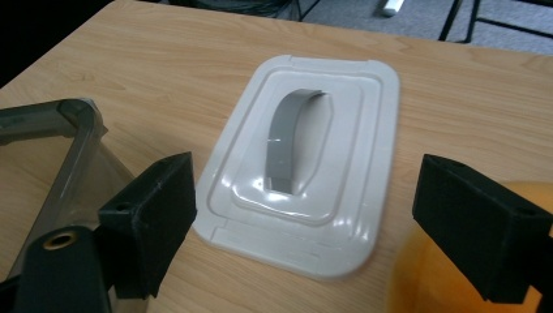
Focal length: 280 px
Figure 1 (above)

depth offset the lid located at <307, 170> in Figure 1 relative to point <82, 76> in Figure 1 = -173 millimeters
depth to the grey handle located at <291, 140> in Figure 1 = 241 millimeters
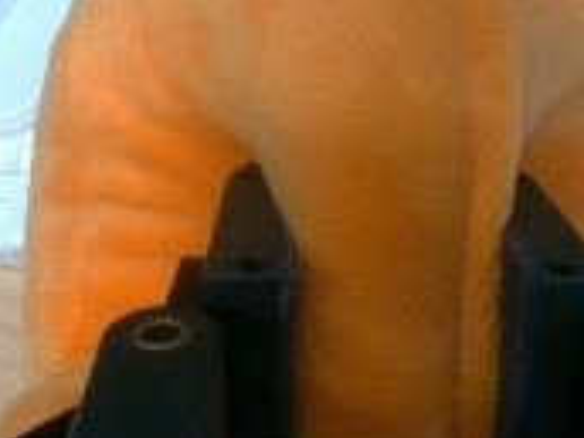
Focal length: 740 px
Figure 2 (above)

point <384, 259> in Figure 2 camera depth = 84 millimeters
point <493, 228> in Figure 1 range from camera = 66 millimeters
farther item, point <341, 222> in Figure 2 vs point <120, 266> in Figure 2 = point <120, 266> in Figure 2
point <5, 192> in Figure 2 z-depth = 217 millimeters
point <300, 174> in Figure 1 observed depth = 261 millimeters
